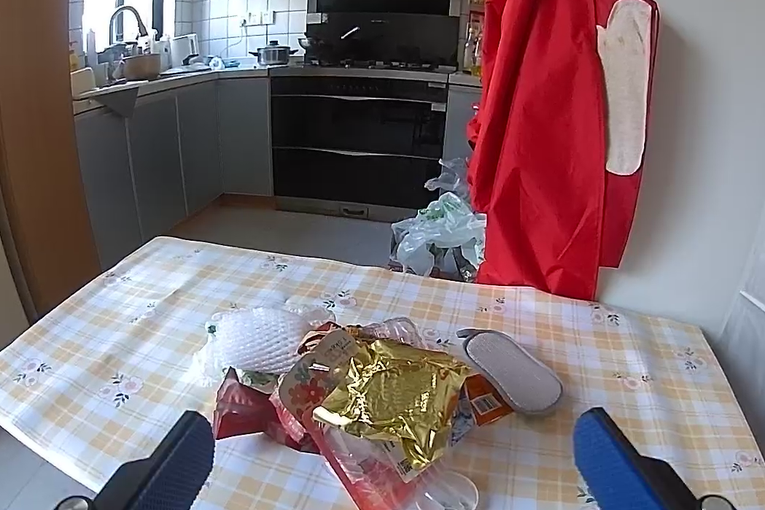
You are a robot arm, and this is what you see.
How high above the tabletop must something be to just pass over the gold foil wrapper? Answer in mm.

around 140 millimeters

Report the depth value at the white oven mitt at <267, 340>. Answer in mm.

around 497 millimeters

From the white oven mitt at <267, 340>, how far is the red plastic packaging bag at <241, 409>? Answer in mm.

around 85 millimeters

